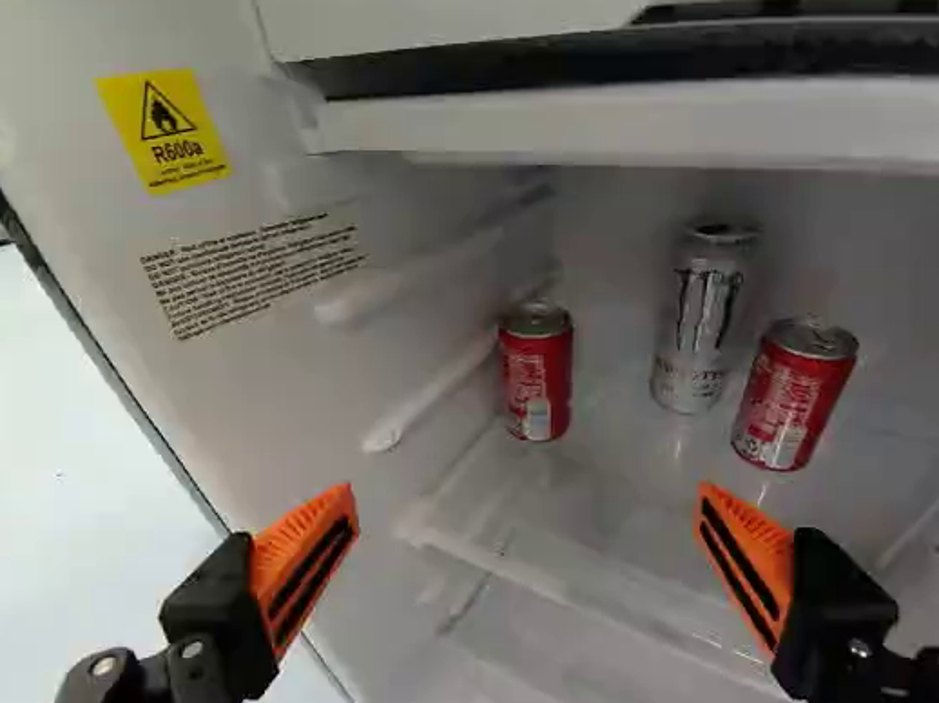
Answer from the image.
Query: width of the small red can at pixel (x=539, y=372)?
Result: 2.1 in.
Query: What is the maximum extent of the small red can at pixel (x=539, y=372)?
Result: 4.4 in.
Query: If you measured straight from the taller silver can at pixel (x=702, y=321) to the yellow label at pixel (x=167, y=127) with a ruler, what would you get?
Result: 12.5 in.
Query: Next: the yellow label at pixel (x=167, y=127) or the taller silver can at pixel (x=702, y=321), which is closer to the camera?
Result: The yellow label.
